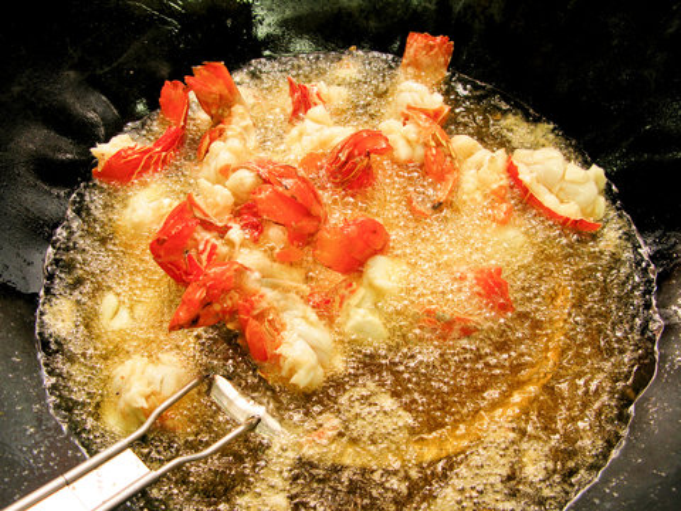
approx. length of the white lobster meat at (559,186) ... 2.6 inches
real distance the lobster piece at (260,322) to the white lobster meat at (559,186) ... 8.1 inches
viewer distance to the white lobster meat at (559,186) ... 17.9 inches
